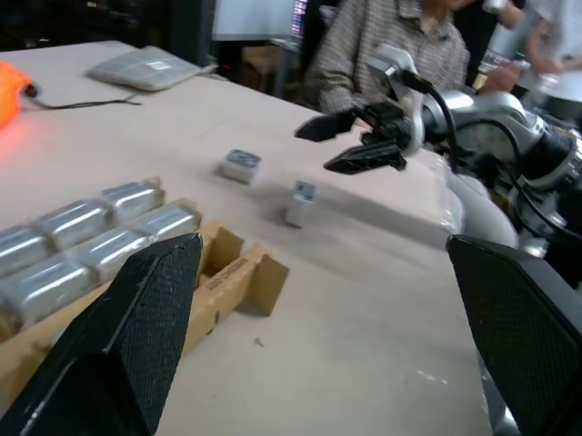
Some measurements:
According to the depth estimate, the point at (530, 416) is 3 in from the camera.
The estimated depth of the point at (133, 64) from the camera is 25 in.
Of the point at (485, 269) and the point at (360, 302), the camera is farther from the point at (360, 302).
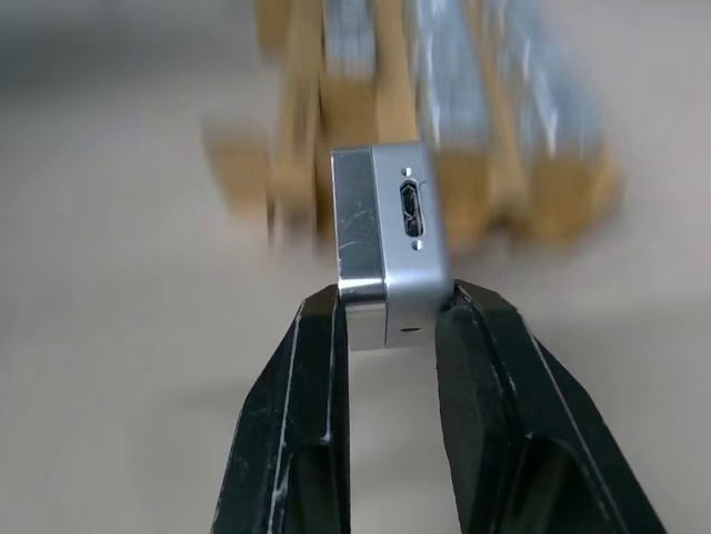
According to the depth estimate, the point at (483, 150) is 7 in from the camera.
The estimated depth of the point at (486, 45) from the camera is 8 in.
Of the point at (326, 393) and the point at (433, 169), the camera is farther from the point at (433, 169).
